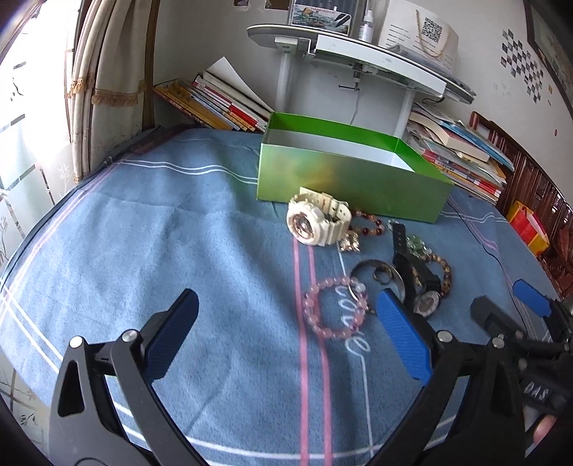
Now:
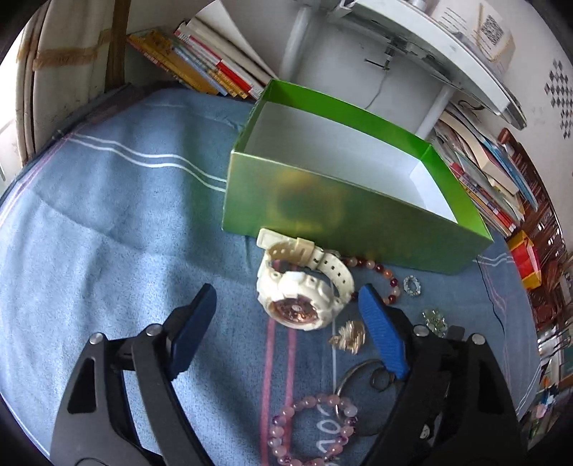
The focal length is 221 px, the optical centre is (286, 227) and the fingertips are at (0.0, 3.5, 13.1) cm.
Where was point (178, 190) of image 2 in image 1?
[224, 181]
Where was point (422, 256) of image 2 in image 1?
[402, 207]
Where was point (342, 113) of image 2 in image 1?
[331, 129]
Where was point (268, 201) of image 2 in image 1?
[284, 173]
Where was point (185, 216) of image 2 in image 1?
[232, 192]
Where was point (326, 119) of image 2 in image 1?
[317, 135]
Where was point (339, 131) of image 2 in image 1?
[328, 142]
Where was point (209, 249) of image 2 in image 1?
[250, 208]
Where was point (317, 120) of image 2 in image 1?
[311, 137]
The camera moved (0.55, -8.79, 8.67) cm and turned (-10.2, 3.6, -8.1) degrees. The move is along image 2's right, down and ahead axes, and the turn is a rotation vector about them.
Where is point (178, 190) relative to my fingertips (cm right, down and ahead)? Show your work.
Match in image 1: (224, 181)
Lens distortion: small
Without the rotation = (224, 181) rotated by (10.2, -3.6, 8.1) degrees = (215, 126)
Disparity in y = 126 - 190 = -64 px
Pixels from centre = 126 - 227 = -101 px
Depth = (focal length * move down - pixels from centre * move ahead) / disparity = (221 * (-8.79) - (-101) * 8.67) / (-64) = (-1942.59 - (-875.67)) / (-64) = -1066.92 / (-64) = 16.7 cm
Right of the camera ≈ -9.0 cm
Down from the camera ≈ -3.1 cm
Offset = (right, down, depth) - fingertips = (-9.0, -3.1, 16.7) - (0.0, 3.5, 13.1) = (-9.0, -6.6, 3.6) cm
Between the fingers? no
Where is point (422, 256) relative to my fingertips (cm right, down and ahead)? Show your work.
Match in image 1: (402, 207)
Lens distortion: too large to triangulate
Depth by eye ≈ 18.0 cm
Right of the camera ≈ 12.9 cm
Down from the camera ≈ 2.7 cm
Offset = (right, down, depth) - fingertips = (12.9, 2.7, 18.0) - (0.0, 3.5, 13.1) = (12.9, -0.8, 4.9) cm
Between the fingers? no
